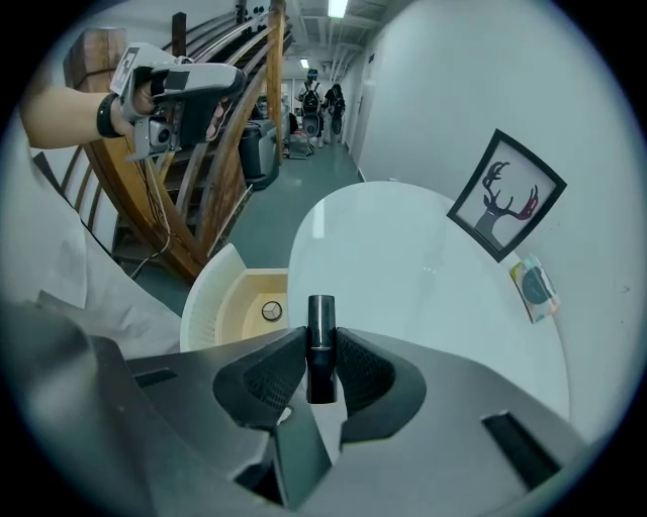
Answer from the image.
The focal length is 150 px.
is the surface at (267, 330) further away than 100 millimetres from cam
yes
At which pixel can you see the black makeup tube, and how far away, in millimeters? If something is missing from the image, reply "missing".
(320, 315), 114 millimetres
